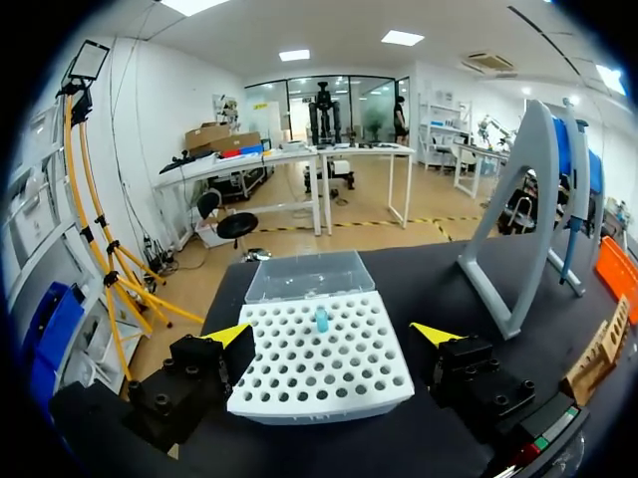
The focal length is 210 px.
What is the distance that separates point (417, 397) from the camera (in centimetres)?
15.5

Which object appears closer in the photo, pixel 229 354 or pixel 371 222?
pixel 229 354

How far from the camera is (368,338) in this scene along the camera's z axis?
154 millimetres

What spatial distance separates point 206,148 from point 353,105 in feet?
13.12

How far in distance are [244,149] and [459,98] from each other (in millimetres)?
4616

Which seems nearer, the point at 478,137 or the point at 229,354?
the point at 229,354

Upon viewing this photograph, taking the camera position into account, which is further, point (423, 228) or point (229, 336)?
point (423, 228)

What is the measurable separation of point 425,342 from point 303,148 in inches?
64.59

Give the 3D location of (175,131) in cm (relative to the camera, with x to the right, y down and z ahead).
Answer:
(-197.2, -151.0, 186.3)

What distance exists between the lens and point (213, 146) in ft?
7.47

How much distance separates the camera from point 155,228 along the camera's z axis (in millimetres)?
1648

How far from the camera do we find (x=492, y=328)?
0.660 ft

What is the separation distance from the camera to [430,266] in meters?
0.31

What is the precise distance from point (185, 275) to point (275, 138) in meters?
4.59

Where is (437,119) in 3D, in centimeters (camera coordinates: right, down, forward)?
(227.5, -276.7, 343.8)

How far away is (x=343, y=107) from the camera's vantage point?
14.957 ft

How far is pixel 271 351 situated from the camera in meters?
0.14
